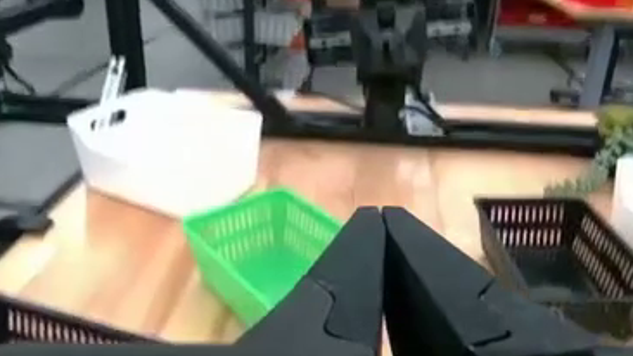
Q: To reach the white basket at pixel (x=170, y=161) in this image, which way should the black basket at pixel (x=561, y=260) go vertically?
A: up
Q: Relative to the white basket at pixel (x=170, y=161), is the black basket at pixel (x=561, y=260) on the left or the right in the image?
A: right
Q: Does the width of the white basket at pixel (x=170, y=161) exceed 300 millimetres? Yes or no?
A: No
